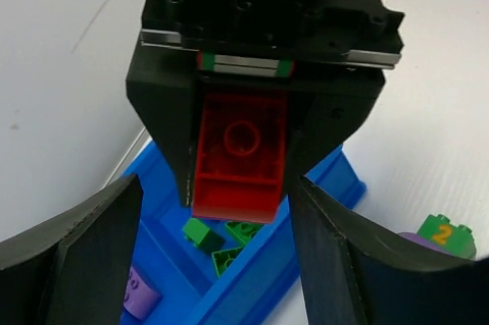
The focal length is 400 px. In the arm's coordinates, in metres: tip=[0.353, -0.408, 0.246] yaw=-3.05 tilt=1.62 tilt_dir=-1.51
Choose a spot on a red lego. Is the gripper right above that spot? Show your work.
Red lego: at (240, 157)
Spot straight below the gripper: (219, 192)
Gap right in the image: about 0.012 m
Gap up in the image: about 0.009 m
Image right, in the arm's axes = (cos(yaw), sin(yaw)) = (cos(-3.05), sin(-3.05)) = (-0.996, -0.091)
Image up, in the arm's axes = (-sin(yaw), cos(yaw)) = (0.091, -0.996)
Move = gap right * image right + gap up * image up = 0.012 * (-0.996, -0.091) + 0.009 * (0.091, -0.996) = (-0.011, -0.010) m
New position = tip + move = (0.353, -0.408) + (-0.011, -0.010) = (0.342, -0.418) m
Length of the move = sqrt((-0.011)^2 + (-0.010)^2) = 0.015 m
Lined up (within 0.02 m)? 0.015 < 0.02, so yes
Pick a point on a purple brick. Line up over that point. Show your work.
Purple brick: at (140, 300)
Spot straight below the gripper: (219, 192)
Gap right in the image: about -0.224 m
Gap up in the image: about 0.072 m (measured parallel to the ground, though from here the point appears below the landing spot)
Image right, in the arm's axes = (cos(yaw), sin(yaw)) = (cos(-3.05), sin(-3.05)) = (-0.996, -0.091)
Image up, in the arm's axes = (-sin(yaw), cos(yaw)) = (0.091, -0.996)
Move = gap right * image right + gap up * image up = -0.224 * (-0.996, -0.091) + 0.072 * (0.091, -0.996) = (0.230, -0.051) m
New position = tip + move = (0.353, -0.408) + (0.230, -0.051) = (0.583, -0.459) m
Length of the move = sqrt(0.230^2 + (-0.051)^2) = 0.236 m
Lined up to begin with (within 0.02 m)? 0.236 >= 0.02, so no
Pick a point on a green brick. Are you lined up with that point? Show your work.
Green brick: at (455, 238)
Spot straight below the gripper: (219, 192)
Gap right in the image: about 0.073 m
Gap up in the image: about 0.050 m (measured parallel to the ground, though from here the point appears below the landing spot)
Image right, in the arm's axes = (cos(yaw), sin(yaw)) = (cos(-3.05), sin(-3.05)) = (-0.996, -0.091)
Image up, in the arm's axes = (-sin(yaw), cos(yaw)) = (0.091, -0.996)
Move = gap right * image right + gap up * image up = 0.073 * (-0.996, -0.091) + 0.050 * (0.091, -0.996) = (-0.068, -0.056) m
New position = tip + move = (0.353, -0.408) + (-0.068, -0.056) = (0.285, -0.464) m
Length of the move = sqrt((-0.068)^2 + (-0.056)^2) = 0.088 m
Lined up (within 0.02 m)? 0.088 >= 0.02, so no
